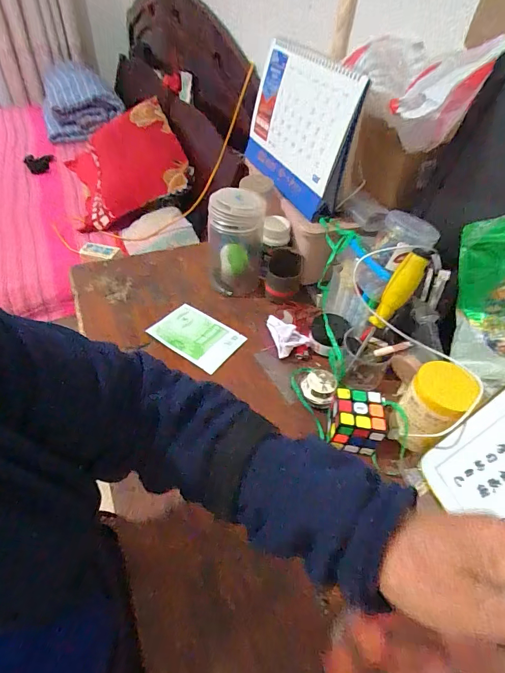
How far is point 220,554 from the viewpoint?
14.86 inches

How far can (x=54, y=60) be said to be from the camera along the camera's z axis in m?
2.064

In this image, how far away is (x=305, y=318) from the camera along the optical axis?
62.2cm

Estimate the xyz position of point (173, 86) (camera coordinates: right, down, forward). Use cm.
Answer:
(-35.9, -114.0, 171.5)

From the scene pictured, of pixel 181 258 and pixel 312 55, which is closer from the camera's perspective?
pixel 312 55

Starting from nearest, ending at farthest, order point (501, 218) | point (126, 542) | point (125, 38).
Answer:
point (126, 542), point (501, 218), point (125, 38)

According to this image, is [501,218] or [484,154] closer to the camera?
[501,218]

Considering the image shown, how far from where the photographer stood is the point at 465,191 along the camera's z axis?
553 mm

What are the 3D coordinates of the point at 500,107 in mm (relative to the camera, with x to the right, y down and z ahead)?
(311, -288, 472)

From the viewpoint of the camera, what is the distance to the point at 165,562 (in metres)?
0.370

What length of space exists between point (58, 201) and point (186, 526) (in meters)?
1.850

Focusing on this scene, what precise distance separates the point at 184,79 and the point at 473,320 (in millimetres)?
1669

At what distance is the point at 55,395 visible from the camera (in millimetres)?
238

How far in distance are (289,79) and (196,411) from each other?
574 mm

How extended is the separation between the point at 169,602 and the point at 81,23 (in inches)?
111.65

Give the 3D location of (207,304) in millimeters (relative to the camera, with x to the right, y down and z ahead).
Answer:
(-76, -55, 633)

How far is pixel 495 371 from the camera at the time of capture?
1.522 ft

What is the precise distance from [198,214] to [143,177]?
553 millimetres

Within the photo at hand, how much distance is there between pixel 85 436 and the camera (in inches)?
9.77

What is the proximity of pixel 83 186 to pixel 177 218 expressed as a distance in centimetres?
70.0

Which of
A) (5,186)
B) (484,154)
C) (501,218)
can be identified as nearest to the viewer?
(501,218)

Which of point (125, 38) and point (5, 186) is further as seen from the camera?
point (125, 38)

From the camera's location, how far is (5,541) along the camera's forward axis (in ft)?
0.761
